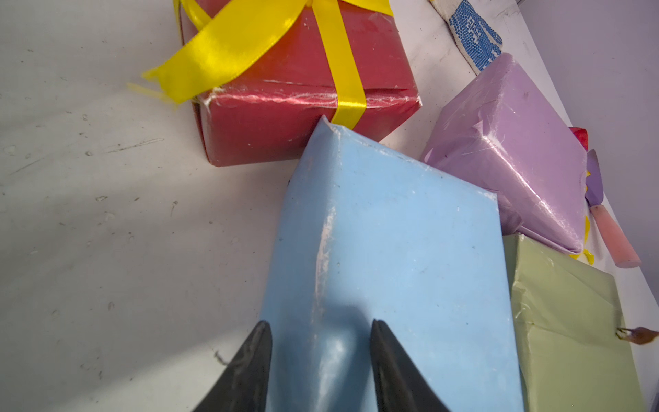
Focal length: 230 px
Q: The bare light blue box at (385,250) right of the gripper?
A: Yes
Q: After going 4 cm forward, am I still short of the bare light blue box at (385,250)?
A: No
